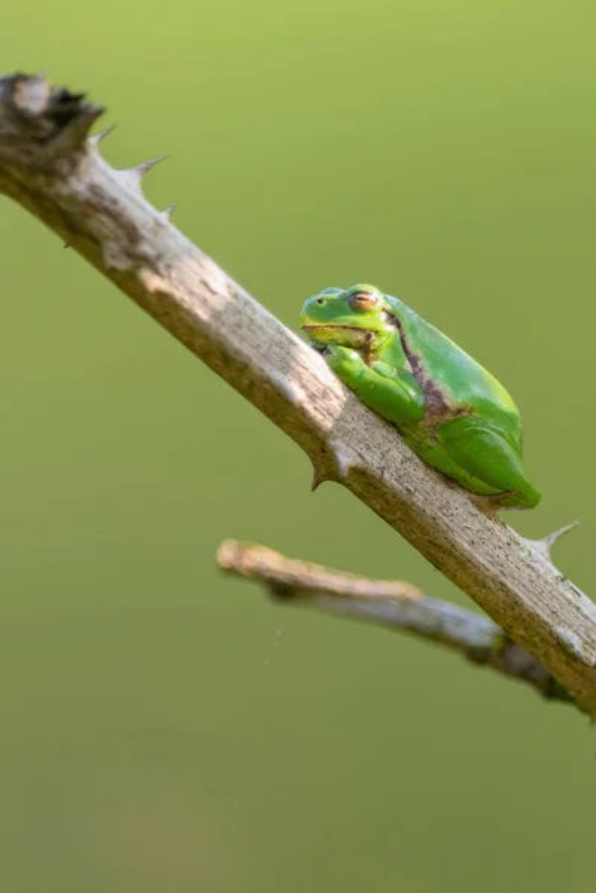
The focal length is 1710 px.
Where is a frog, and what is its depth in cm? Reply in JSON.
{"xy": [425, 392], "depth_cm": 21.5}
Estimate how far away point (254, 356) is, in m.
0.180
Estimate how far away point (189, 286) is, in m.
0.177
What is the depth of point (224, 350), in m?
0.179
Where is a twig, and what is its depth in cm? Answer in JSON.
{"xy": [388, 609], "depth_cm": 23.7}
